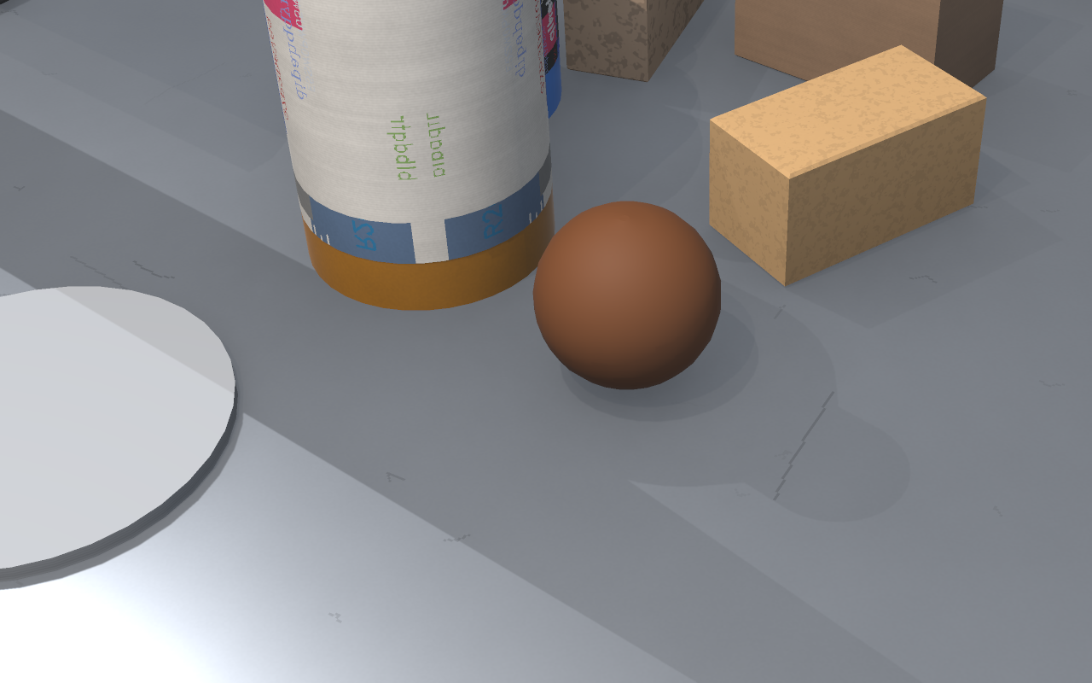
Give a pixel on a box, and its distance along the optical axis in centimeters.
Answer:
(844, 162), 41.6 centimeters

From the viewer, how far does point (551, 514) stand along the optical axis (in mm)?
373

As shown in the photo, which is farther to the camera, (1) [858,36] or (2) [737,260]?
(1) [858,36]

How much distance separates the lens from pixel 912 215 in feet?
1.447

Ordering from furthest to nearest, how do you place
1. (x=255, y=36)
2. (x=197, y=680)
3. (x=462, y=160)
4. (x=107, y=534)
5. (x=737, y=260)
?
1. (x=255, y=36)
2. (x=737, y=260)
3. (x=462, y=160)
4. (x=107, y=534)
5. (x=197, y=680)

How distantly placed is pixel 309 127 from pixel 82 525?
0.355 ft

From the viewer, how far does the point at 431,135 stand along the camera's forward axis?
0.398 meters

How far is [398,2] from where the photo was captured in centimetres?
37.6

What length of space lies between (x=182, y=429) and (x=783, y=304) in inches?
5.93

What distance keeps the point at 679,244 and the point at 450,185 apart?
0.062 meters

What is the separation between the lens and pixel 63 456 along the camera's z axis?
390mm

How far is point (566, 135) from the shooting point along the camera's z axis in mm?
491

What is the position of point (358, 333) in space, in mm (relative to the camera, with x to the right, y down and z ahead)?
(-47, -2, 426)

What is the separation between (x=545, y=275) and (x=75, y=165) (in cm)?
17.8

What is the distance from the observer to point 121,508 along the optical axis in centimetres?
37.6

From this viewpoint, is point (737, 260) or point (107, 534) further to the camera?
point (737, 260)

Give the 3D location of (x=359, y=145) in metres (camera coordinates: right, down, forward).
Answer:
(-0.044, -0.046, 0.401)

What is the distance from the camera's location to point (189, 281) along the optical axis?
0.447 meters
